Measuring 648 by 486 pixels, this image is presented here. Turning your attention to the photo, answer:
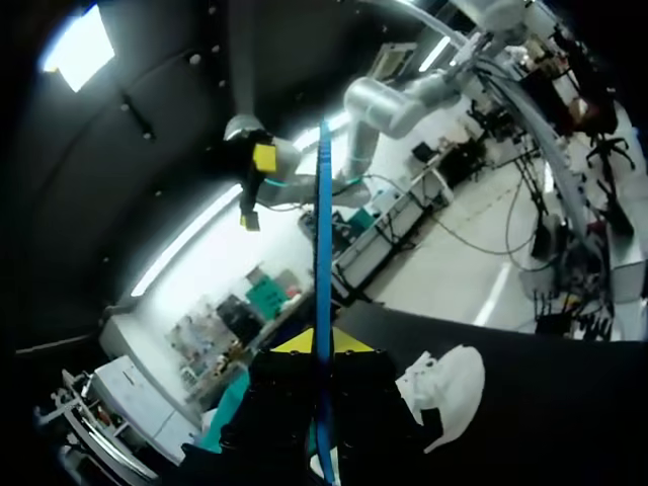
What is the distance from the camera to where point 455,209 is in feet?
9.643

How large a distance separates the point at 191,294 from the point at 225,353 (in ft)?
3.537

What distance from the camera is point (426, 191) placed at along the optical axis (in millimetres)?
3657

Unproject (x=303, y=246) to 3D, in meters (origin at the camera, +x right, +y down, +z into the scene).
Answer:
(-0.330, -0.029, 3.254)

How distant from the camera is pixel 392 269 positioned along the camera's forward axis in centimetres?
315.6

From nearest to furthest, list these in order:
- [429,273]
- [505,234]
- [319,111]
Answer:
1. [505,234]
2. [429,273]
3. [319,111]

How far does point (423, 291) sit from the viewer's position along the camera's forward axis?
200.8cm

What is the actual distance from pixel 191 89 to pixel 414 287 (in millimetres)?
3358

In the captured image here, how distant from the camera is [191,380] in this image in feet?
8.048

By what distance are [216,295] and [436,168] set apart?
4.440m

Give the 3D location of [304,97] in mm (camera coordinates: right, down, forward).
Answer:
(-375, -2735, 3174)

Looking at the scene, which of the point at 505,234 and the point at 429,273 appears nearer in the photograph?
the point at 505,234

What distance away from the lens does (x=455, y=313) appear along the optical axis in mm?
1371

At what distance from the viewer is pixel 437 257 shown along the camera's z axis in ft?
7.527

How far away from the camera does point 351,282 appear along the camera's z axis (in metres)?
3.331

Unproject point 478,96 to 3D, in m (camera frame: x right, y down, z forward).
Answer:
(3.883, -3.842, 3.294)

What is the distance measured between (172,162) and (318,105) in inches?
109.19

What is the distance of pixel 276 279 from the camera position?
3.125m

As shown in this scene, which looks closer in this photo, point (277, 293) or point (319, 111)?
point (277, 293)

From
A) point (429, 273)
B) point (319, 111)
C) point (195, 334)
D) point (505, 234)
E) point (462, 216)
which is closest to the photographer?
point (505, 234)

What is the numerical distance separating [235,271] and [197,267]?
2.163ft

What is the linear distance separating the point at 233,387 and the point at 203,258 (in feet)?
9.341

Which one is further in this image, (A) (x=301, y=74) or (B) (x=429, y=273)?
(A) (x=301, y=74)
